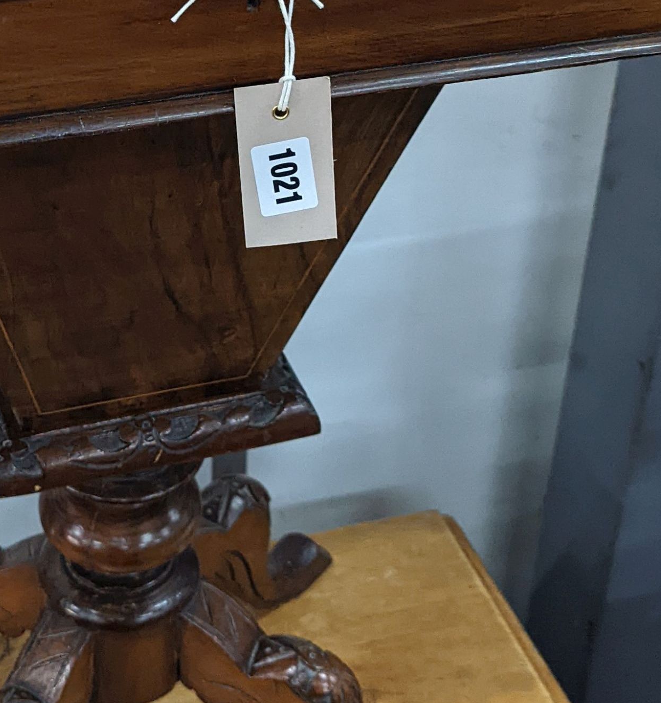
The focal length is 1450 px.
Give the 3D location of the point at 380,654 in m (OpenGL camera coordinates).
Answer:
(0.04, -0.28, -1.33)

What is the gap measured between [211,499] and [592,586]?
478 mm

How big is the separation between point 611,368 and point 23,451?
73 cm

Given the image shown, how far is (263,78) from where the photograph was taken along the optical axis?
70 cm

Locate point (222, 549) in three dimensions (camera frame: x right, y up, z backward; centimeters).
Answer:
(-9, -17, -126)

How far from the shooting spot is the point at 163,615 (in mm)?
1026

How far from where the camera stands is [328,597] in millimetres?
1387

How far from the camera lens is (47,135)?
2.17ft

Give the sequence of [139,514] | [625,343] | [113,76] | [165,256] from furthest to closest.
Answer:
1. [625,343]
2. [139,514]
3. [165,256]
4. [113,76]

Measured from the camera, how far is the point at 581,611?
62.3 inches

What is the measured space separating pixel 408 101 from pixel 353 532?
0.74 meters

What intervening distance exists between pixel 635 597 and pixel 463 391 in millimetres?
296

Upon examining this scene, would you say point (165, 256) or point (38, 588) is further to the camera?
point (38, 588)

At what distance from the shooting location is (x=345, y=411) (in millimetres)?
1626

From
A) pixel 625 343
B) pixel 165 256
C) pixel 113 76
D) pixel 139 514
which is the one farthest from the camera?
pixel 625 343

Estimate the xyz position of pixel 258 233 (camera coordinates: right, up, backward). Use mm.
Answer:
(-37, 59, -732)

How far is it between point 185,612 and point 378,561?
42 centimetres

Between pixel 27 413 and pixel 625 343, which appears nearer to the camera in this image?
pixel 27 413

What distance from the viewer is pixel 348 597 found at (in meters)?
1.39

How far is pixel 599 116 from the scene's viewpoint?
1.50m

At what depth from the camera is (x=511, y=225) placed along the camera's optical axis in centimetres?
154

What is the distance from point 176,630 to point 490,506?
818 millimetres
